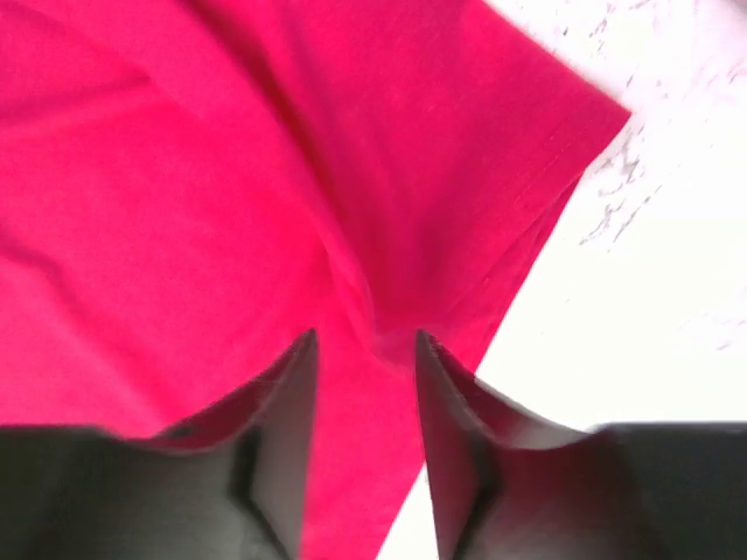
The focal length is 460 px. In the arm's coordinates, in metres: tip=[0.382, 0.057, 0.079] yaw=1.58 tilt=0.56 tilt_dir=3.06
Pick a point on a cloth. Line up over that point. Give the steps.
Cloth: at (235, 175)
Spot straight below the gripper: (358, 286)
Offset right in the picture ≈ -0.052 m
Offset up in the picture ≈ 0.049 m
Picture right, in the arm's axes = (cos(yaw), sin(yaw)) = (cos(1.58), sin(1.58)) = (-0.009, 1.000)
Picture up, in the arm's axes = (-sin(yaw), cos(yaw)) = (-1.000, -0.009)
Move = offset right × picture right + offset up × picture up = -0.052 × (-0.009, 1.000) + 0.049 × (-1.000, -0.009) = (-0.049, -0.052) m
New position = tip + move = (0.382, 0.057) + (-0.049, -0.052) = (0.333, 0.005) m
Distance to move = √((-0.049)² + (-0.052)²) = 0.071 m
Lined up to begin with (within 0.02 m)? 0.071 ≥ 0.02, so no
